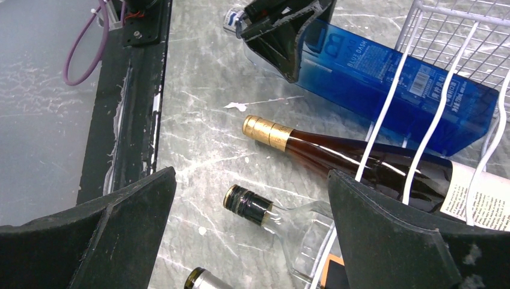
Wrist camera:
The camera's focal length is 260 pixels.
Trimming a strip off just one side edge, which side, left or right, would you crop to cut out the gold cap @ (264, 130) but keep the bottle @ (347, 64)?
Left.

In a horizontally flipped copy of this image, which side of the bottle @ (347, 64) would the gold cap @ (264, 130) be on, left or right?
Right.

